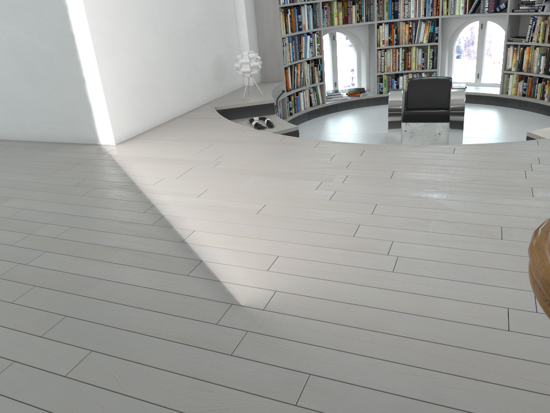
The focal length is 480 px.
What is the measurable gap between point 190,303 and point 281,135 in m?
2.35

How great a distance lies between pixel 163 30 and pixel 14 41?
133cm

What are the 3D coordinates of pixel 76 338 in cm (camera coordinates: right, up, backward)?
(-75, -55, -179)

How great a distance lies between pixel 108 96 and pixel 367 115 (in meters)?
4.14

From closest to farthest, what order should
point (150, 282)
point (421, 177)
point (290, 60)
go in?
point (150, 282), point (421, 177), point (290, 60)

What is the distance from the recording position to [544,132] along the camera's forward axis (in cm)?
407

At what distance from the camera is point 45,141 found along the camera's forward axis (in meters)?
4.58

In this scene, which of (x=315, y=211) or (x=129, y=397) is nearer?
(x=129, y=397)

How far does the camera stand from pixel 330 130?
657cm

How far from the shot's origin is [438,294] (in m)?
1.84

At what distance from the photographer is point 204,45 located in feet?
17.9

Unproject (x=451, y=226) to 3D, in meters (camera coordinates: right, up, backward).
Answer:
(0.87, -0.17, -2.33)

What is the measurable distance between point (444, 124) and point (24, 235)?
4.35 m

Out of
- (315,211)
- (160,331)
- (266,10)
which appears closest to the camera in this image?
(160,331)

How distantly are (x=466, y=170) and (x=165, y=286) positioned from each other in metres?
1.99

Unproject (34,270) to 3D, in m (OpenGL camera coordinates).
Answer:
(-1.16, -0.38, -2.30)

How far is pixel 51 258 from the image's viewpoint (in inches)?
94.0

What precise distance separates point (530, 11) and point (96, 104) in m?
5.52

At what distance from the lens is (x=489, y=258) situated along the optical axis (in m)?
2.04

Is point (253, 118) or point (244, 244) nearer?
point (244, 244)

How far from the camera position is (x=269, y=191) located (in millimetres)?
2941

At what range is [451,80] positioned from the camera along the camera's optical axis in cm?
566

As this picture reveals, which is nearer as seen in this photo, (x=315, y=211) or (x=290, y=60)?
(x=315, y=211)
